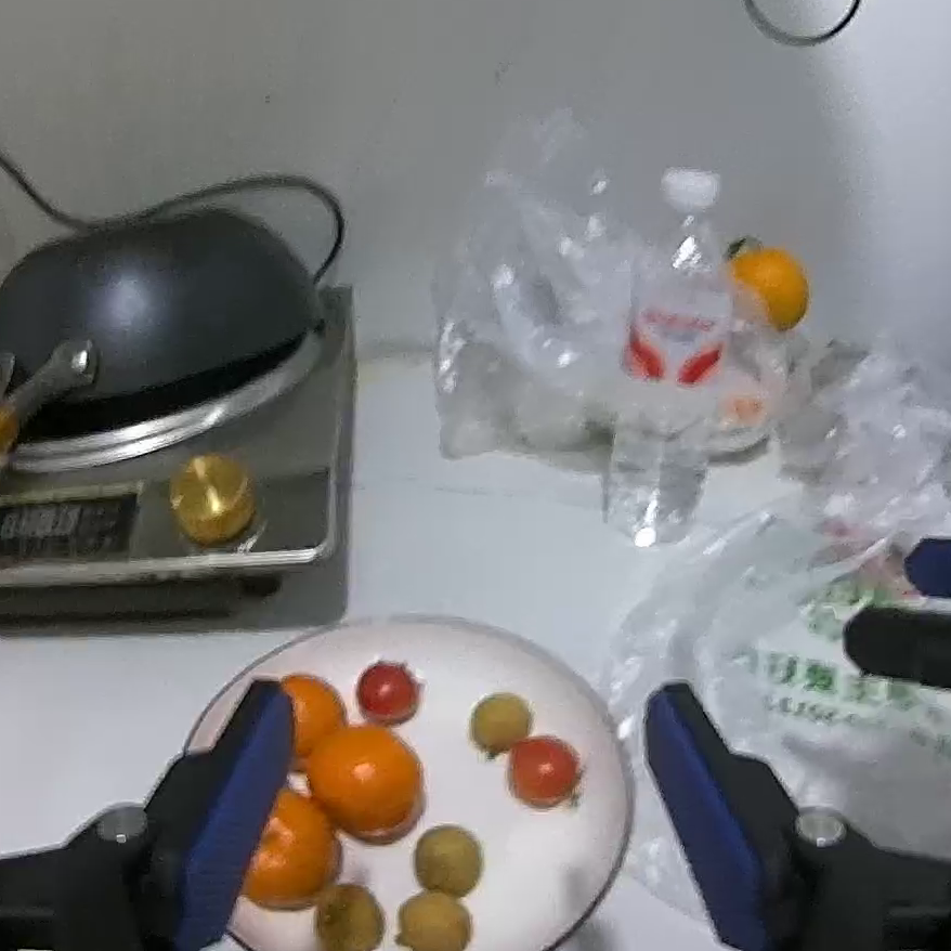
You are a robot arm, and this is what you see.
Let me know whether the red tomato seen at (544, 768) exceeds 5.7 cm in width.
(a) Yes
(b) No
(b) No
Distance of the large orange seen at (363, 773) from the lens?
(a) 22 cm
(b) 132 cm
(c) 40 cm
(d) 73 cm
(a) 22 cm
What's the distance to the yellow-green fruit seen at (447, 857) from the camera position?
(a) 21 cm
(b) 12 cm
(a) 21 cm
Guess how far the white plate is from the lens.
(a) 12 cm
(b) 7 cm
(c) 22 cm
(c) 22 cm
